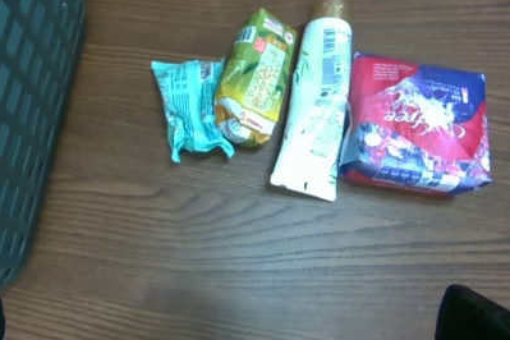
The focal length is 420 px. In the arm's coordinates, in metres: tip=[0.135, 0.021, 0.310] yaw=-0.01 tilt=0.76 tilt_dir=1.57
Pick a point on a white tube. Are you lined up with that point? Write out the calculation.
White tube: pixel (306, 173)
Going straight down, the gripper lands at: (212, 297)
Error right in the picture ~ 0.092 m
Error up in the picture ~ 0.118 m
Picture right, in the arm's axes = (cos(yaw), sin(yaw)) = (cos(-0.01), sin(-0.01)) = (1.000, -0.010)
Picture up, in the arm's axes = (-sin(yaw), cos(yaw)) = (0.010, 1.000)
Move = error right * picture right + error up * picture up = 0.092 * (1.000, -0.010) + 0.118 * (0.010, 1.000) = (0.093, 0.117) m
Goal = tip + move = (0.135, 0.021) + (0.093, 0.117) = (0.228, 0.138) m
Distance to move = sqrt(0.093**2 + 0.117**2) = 0.149 m
Lined up (within 0.02 m)? 0.149 >= 0.02, so no
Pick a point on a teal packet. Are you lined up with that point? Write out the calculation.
Teal packet: pixel (187, 79)
Going straight down, the gripper lands at: (212, 297)
Error right in the picture ~ -0.028 m
Error up in the picture ~ 0.221 m
Picture right, in the arm's axes = (cos(yaw), sin(yaw)) = (cos(-0.01), sin(-0.01)) = (1.000, -0.010)
Picture up, in the arm's axes = (-sin(yaw), cos(yaw)) = (0.010, 1.000)
Move = error right * picture right + error up * picture up = -0.028 * (1.000, -0.010) + 0.221 * (0.010, 1.000) = (-0.026, 0.221) m
Goal = tip + move = (0.135, 0.021) + (-0.026, 0.221) = (0.109, 0.242) m
Distance to move = sqrt((-0.026)**2 + 0.221**2) = 0.223 m
Lined up (within 0.02 m)? 0.223 >= 0.02, so no
